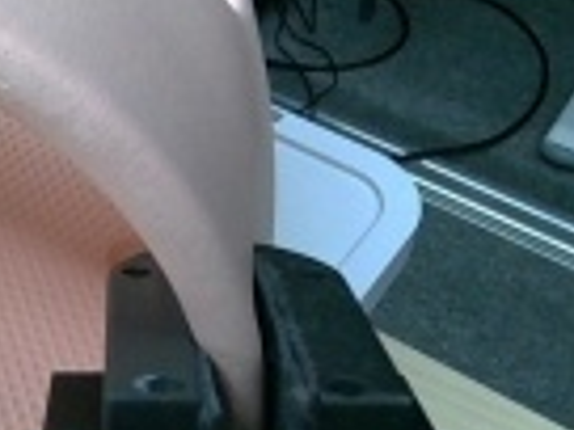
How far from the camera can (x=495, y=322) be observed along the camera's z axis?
132.0cm

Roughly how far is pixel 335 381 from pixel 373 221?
16.3 centimetres

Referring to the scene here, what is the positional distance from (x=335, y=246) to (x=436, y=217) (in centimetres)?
123.4

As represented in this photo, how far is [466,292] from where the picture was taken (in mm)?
1349

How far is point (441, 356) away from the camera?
50.06 inches

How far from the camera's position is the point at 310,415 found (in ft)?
0.24

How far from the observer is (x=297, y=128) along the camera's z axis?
0.849 feet

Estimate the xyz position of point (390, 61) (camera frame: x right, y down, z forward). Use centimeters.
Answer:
(17.5, -27.1, 168.9)

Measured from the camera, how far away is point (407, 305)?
1324 millimetres

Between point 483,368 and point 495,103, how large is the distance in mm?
543

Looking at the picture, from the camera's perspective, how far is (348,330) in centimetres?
8.6

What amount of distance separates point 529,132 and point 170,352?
5.136ft

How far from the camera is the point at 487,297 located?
4.427 feet

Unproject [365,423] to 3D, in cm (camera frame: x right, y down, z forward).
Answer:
(0.6, 1.7, 7.4)

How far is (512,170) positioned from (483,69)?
0.25 meters

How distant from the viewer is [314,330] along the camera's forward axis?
0.09m

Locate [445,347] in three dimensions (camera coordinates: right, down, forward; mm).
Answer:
(207, 180, 1283)
